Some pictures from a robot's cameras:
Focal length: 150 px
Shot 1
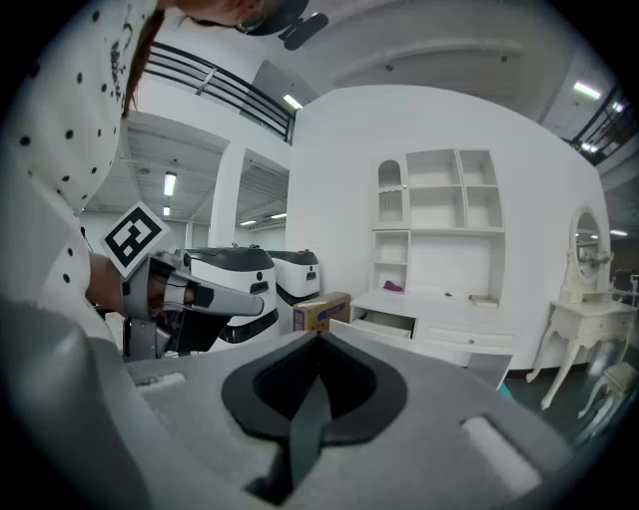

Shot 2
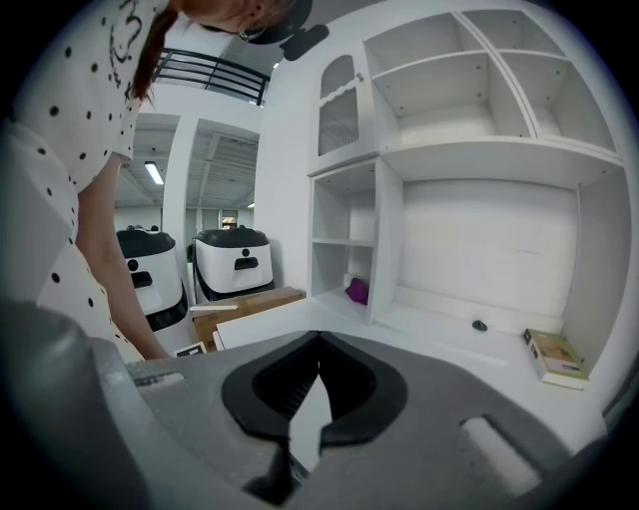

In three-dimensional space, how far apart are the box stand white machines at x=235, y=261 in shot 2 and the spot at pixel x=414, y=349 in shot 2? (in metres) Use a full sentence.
In the real scene, the box stand white machines at x=235, y=261 in shot 2 and the spot at pixel x=414, y=349 in shot 2 are separated by 0.98 meters, point to point.
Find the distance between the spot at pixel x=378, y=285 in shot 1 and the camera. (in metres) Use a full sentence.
The scene depth at the spot at pixel x=378, y=285 in shot 1 is 1.33 meters.
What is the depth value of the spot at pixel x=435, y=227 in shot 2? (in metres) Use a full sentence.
Along the camera's viewing axis, the spot at pixel x=435, y=227 in shot 2 is 0.46 meters out.
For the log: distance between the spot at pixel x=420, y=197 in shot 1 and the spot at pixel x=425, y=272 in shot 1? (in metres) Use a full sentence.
The estimated distance from the spot at pixel x=425, y=272 in shot 1 to the spot at pixel x=420, y=197 in shot 1 is 0.63 meters.
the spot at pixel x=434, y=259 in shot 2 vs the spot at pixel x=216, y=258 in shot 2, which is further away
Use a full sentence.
Measured from the camera, the farther of the spot at pixel x=434, y=259 in shot 2 and the spot at pixel x=216, y=258 in shot 2 is the spot at pixel x=216, y=258 in shot 2.
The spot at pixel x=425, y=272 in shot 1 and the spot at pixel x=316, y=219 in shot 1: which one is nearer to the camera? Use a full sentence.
Comparing the spot at pixel x=425, y=272 in shot 1 and the spot at pixel x=316, y=219 in shot 1, the smaller distance from the camera belongs to the spot at pixel x=425, y=272 in shot 1.
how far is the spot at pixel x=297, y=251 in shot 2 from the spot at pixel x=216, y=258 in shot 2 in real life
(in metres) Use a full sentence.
A string stretched from the spot at pixel x=216, y=258 in shot 2 to the spot at pixel x=297, y=251 in shot 2 would measure 0.53 meters.
